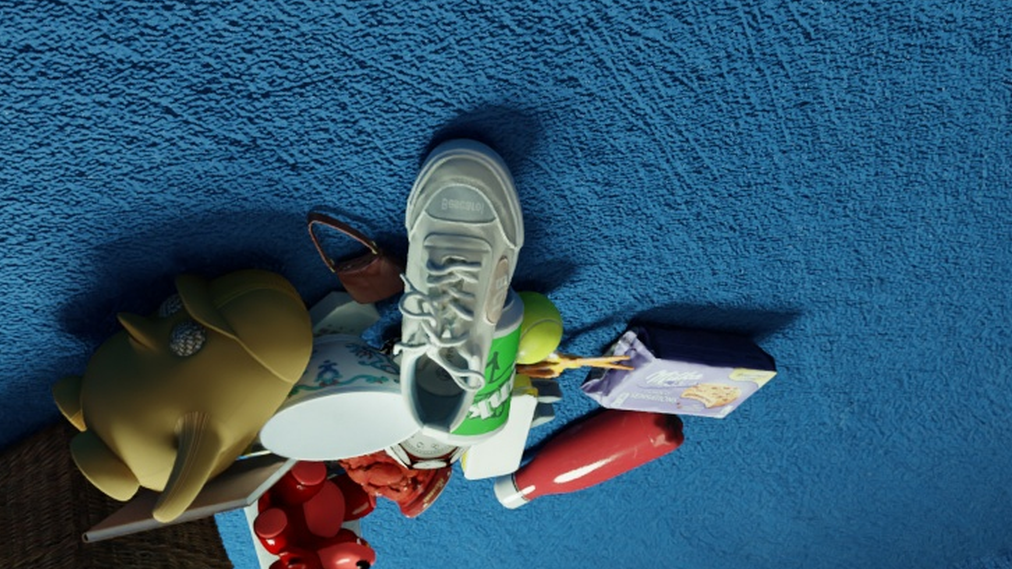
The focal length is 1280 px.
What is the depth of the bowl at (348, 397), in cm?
110.0
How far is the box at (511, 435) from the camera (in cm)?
134.0
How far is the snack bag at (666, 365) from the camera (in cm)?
133.7
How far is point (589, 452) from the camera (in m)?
1.455
